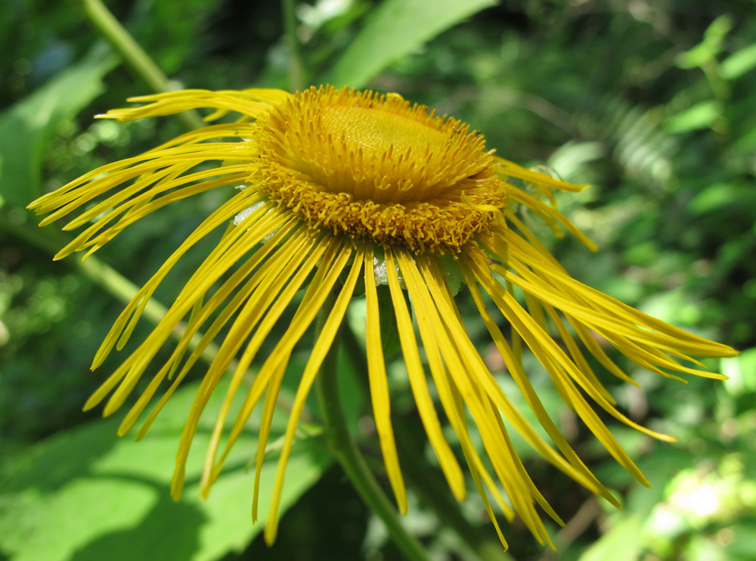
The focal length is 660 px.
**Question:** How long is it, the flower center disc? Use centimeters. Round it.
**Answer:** It's about 3 cm long.

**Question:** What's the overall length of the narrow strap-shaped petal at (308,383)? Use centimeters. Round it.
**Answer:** Approximately 3 cm.

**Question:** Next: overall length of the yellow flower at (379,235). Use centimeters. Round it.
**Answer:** Estimated 8 cm.

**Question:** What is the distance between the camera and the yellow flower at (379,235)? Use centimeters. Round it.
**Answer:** Roughly 8 cm.

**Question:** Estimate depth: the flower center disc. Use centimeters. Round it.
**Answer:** 8 cm from the camera.

